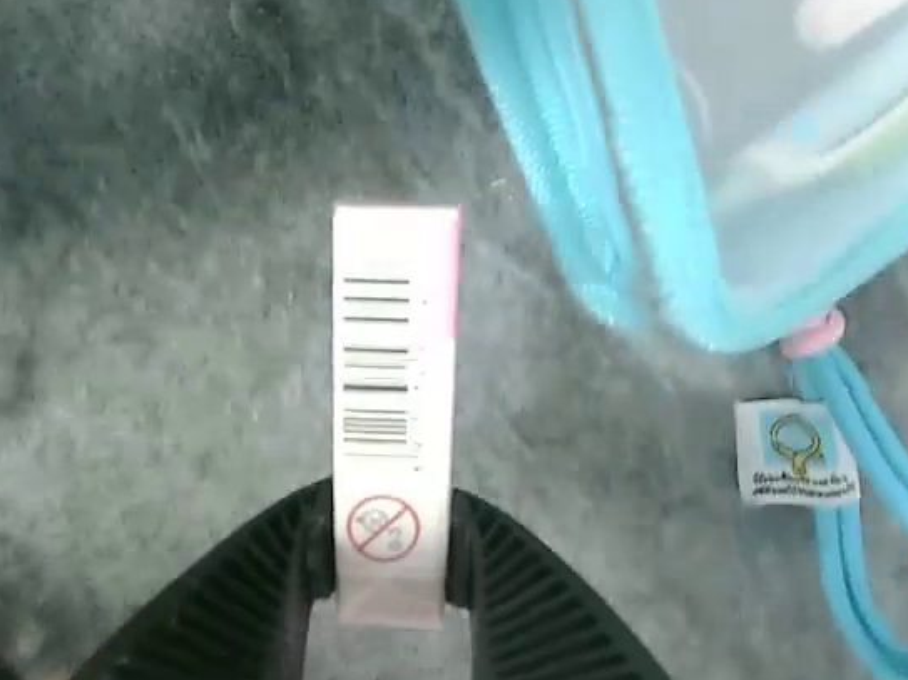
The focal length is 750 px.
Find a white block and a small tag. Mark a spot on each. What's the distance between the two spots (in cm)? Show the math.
White block: at (395, 371), depth ≈ 10.3 cm
Small tag: at (796, 455), depth ≈ 20.7 cm
Difference in the image plane ≈ 10.8 cm
Depth difference = 20.7 − 10.3 = 10.4 cm
Straight-line distance = √(difference in the image plane² + depth difference²) = √(10.8² + 10.4²) = 15.0 cm
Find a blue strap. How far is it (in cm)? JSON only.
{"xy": [841, 580], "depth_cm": 21.9}
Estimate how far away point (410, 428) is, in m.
0.106
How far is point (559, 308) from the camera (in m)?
0.190
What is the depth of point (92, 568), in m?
0.212
